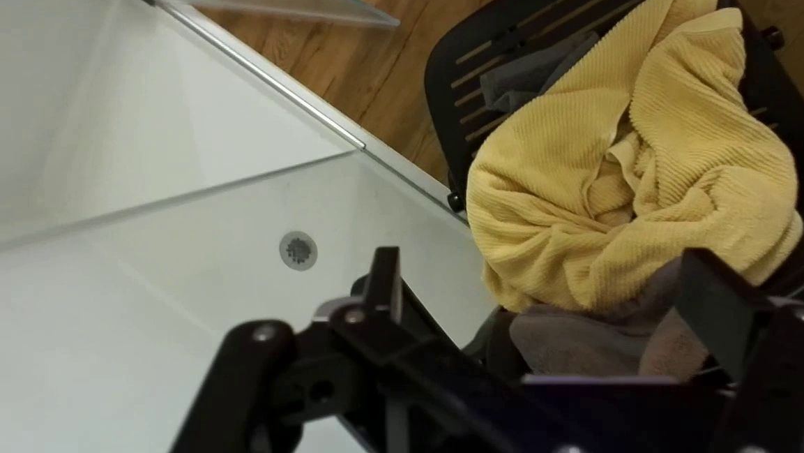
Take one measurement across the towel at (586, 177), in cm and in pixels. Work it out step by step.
Actual span ≈ 38.8 cm
Endpoints: (469, 220), (753, 118)
Apparent span = √((753 − 469)² + (220 − 118)²) = 302 px
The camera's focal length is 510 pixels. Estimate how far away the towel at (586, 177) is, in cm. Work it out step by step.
Distance from the camera = focal length × actual span ÷ apparent span = 510 × 38.8 ÷ 302 = 65.5 cm
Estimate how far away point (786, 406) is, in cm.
8.0
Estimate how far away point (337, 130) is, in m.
1.278
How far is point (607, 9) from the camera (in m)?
0.707
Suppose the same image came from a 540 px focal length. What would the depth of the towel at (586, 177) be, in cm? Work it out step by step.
Distance from the camera = focal length × actual span ÷ apparent span = 540 × 38.8 ÷ 302 = 69.4 cm
